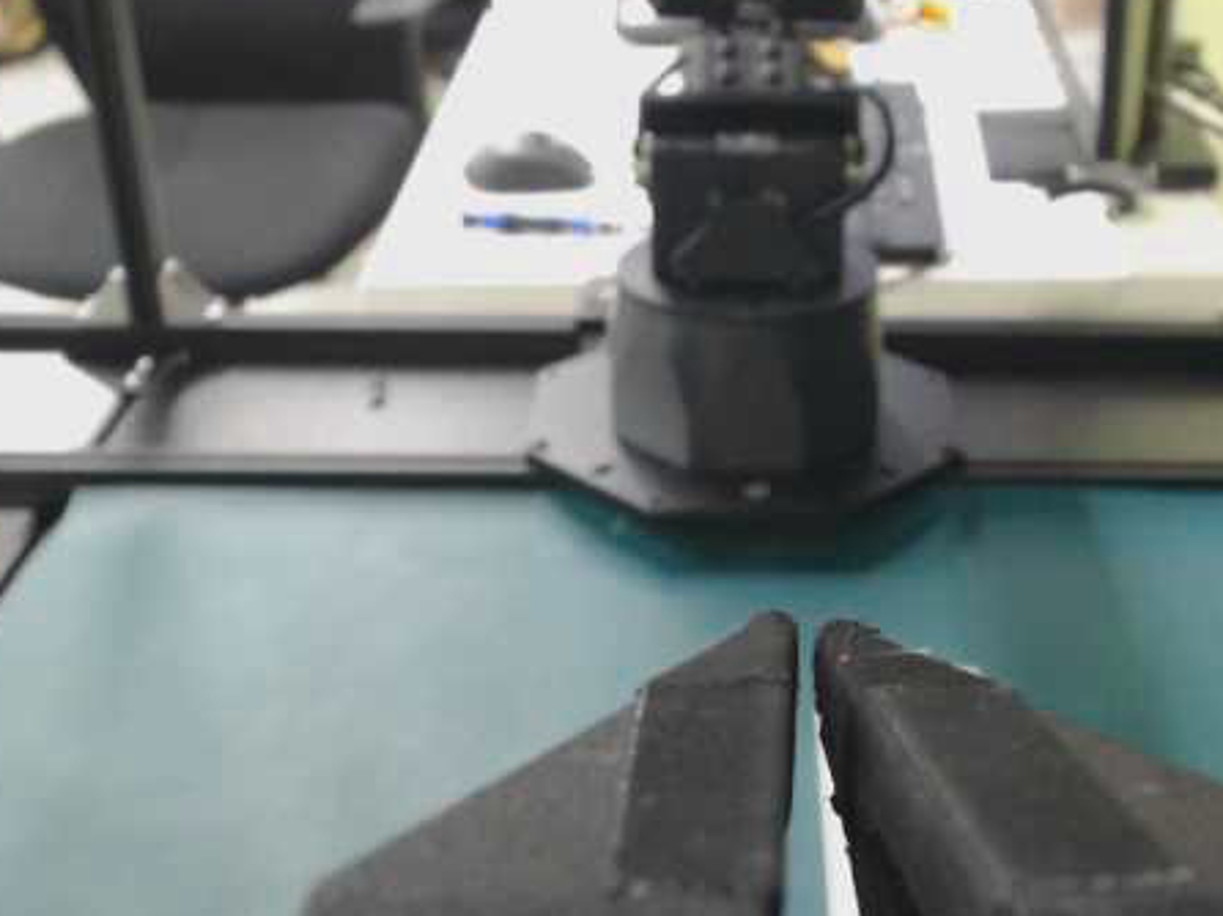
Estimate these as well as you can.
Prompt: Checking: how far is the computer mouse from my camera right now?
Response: 124.4 cm

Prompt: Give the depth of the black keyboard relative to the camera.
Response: 117.2 cm

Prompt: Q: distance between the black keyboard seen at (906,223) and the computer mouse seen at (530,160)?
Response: 27.2 cm

